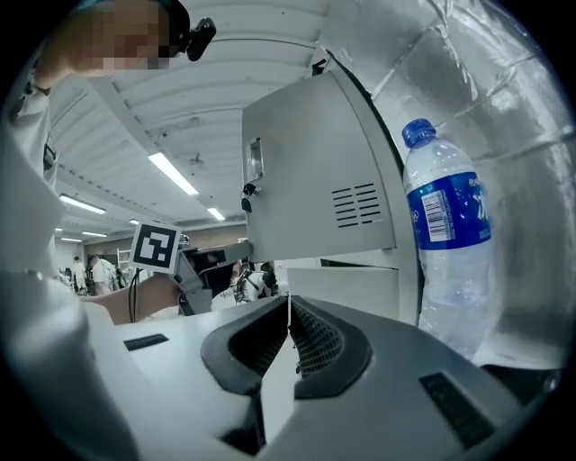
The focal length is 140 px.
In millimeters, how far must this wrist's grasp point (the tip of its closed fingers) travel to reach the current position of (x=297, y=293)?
246

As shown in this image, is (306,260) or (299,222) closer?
(299,222)

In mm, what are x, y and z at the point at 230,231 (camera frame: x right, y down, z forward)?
(-2199, 73, 4962)

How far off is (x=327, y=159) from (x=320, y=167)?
1.6 cm

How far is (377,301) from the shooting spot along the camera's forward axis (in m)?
0.180

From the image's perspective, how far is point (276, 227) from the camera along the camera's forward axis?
0.244m

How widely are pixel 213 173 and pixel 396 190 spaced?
9.041ft

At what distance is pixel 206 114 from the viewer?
1081 millimetres

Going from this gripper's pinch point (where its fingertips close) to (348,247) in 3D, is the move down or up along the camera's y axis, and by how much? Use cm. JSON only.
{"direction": "up", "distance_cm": 2.7}

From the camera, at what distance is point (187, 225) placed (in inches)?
166.95

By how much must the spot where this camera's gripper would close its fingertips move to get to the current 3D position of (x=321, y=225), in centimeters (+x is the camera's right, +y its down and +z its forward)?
(5.9, -6.0, 10.3)

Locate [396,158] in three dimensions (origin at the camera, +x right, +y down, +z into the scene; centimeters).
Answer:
(14.5, -9.6, 14.2)

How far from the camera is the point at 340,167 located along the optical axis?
0.639 ft

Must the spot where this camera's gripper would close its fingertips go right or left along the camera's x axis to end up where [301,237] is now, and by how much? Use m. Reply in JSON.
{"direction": "right", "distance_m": 0.029}

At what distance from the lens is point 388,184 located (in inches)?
6.41

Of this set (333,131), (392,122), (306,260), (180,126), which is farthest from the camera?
(180,126)

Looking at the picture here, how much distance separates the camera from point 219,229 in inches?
191.21

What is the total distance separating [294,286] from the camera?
0.330m

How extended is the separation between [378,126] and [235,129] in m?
1.832

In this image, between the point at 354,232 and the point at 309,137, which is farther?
the point at 309,137

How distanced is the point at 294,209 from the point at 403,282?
0.200m

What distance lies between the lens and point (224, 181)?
2.589 m

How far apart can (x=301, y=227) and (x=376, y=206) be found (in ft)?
0.391

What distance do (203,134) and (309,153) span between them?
189.4 centimetres

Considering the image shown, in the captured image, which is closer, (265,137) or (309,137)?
(309,137)

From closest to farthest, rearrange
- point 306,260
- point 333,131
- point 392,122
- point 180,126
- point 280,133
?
point 392,122 < point 333,131 < point 280,133 < point 306,260 < point 180,126

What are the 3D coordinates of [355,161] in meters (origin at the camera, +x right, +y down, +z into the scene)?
(0.104, -0.105, 0.185)
